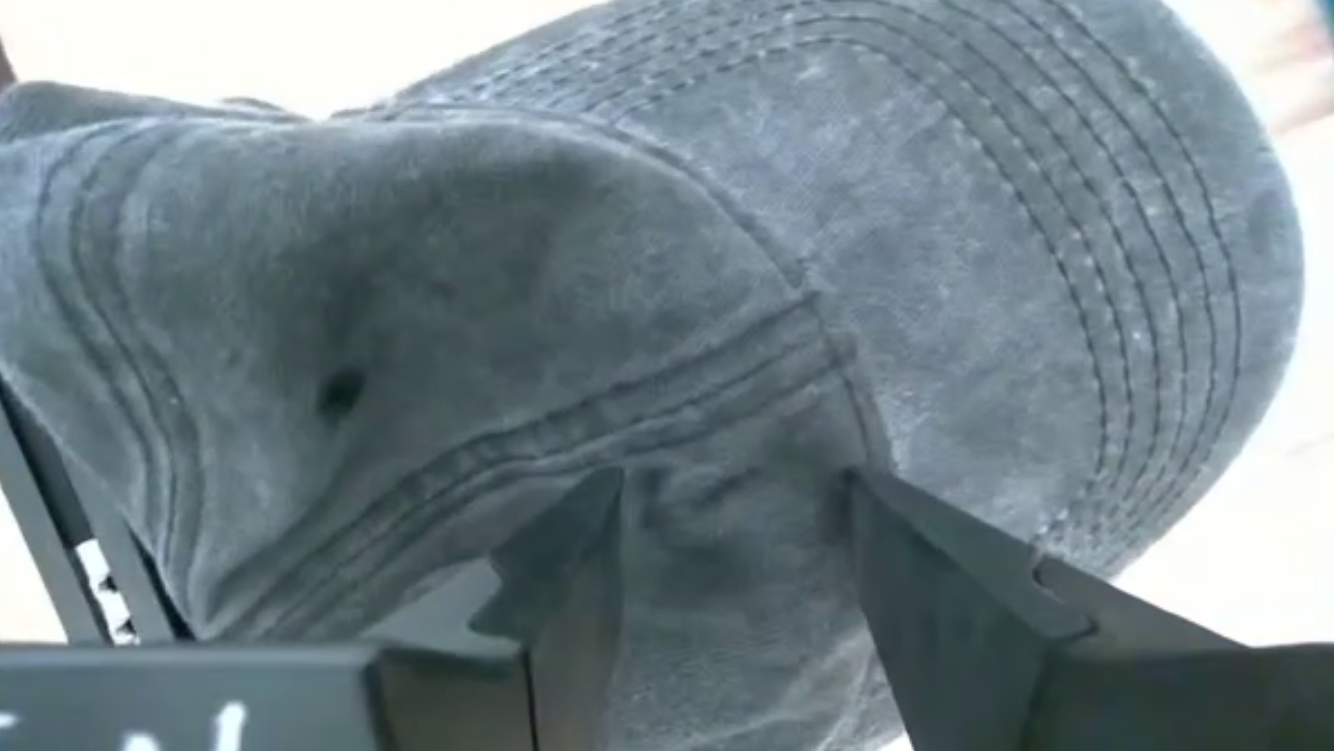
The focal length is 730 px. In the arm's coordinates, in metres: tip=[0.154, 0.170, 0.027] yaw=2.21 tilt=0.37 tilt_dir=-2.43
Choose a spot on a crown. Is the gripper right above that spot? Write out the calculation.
Crown: pixel (736, 495)
Spot straight below the gripper: (743, 504)
Gap right in the picture: about -0.001 m
Gap up in the picture: about 0.002 m
Picture right, in the arm's axes = (cos(yaw), sin(yaw)) = (cos(2.21), sin(2.21)) = (-0.597, 0.803)
Picture up, in the arm's axes = (-sin(yaw), cos(yaw)) = (-0.803, -0.597)
Move = gap right * picture right + gap up * picture up = -0.001 * (-0.597, 0.803) + 0.002 * (-0.803, -0.597) = (-0.001, -0.002) m
New position = tip + move = (0.154, 0.170) + (-0.001, -0.002) = (0.153, 0.168) m
Length of the move = sqrt((-0.001)^2 + (-0.002)^2) = 0.002 m
Lined up (within 0.02 m)? 0.002 < 0.02, so yes
